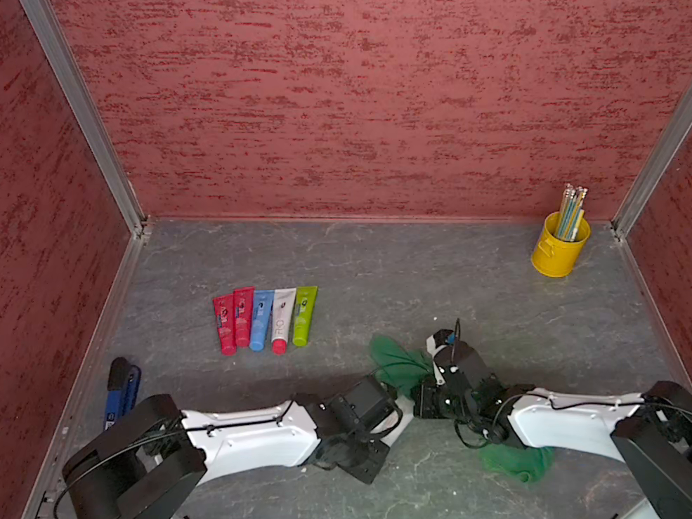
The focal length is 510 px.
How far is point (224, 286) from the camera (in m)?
1.112
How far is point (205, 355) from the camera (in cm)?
100.4
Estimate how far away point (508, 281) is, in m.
1.130
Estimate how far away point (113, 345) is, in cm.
102.0
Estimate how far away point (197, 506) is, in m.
0.829
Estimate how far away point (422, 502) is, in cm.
83.5
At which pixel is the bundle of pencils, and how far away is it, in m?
(567, 225), 1.081 m
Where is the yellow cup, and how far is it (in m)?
(554, 256), 1.071 m
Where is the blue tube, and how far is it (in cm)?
(262, 305), 106.1 cm
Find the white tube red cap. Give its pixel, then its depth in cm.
(284, 299), 107.5 cm
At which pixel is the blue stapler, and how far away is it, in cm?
(123, 380), 93.3 cm
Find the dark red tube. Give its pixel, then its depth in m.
(225, 314), 1.047 m
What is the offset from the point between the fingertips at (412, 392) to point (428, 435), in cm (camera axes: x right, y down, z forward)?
2.4, 6.9, -3.4
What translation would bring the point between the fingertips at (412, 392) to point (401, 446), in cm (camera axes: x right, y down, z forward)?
-2.4, 8.4, -4.5
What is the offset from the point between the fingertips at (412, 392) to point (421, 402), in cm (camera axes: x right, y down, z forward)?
0.3, -1.0, -10.9
